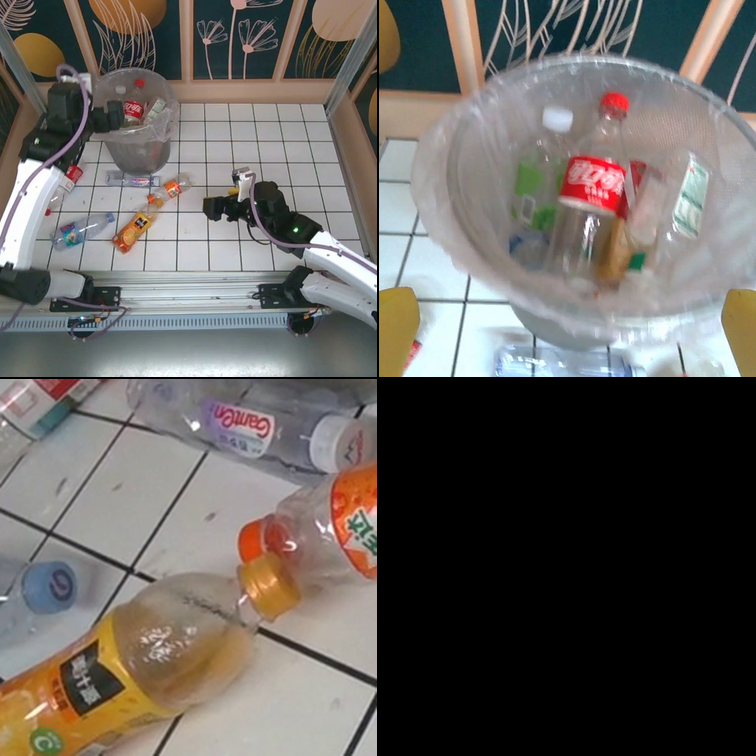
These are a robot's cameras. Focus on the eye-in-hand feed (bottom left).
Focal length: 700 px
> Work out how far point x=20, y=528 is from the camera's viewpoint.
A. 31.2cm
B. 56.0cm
B.
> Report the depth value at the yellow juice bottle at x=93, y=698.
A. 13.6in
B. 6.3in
A.
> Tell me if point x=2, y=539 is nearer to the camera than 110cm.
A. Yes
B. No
A.
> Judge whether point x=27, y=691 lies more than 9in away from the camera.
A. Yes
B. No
A.
